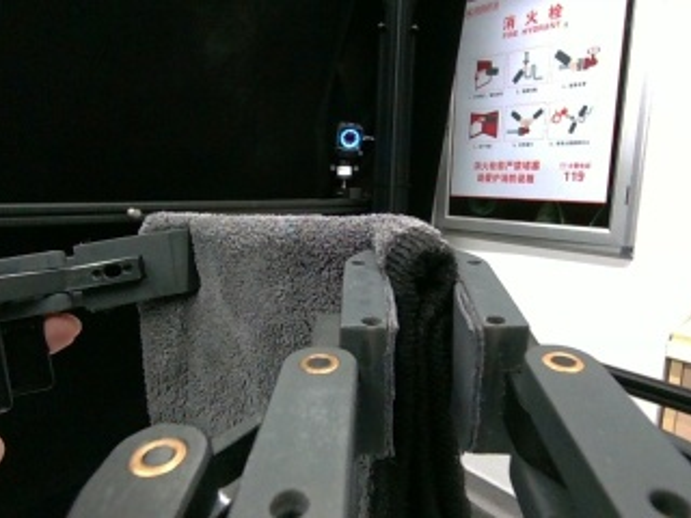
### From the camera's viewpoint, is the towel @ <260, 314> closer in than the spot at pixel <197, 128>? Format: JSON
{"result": true}

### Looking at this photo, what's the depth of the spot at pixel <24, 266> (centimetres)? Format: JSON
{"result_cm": 15.6}

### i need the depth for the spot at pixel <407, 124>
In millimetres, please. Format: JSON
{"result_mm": 1326}

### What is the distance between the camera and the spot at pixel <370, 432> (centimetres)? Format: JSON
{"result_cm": 7.8}

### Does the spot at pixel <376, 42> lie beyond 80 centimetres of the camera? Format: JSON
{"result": true}

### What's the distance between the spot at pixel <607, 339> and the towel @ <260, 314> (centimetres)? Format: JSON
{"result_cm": 127.1}

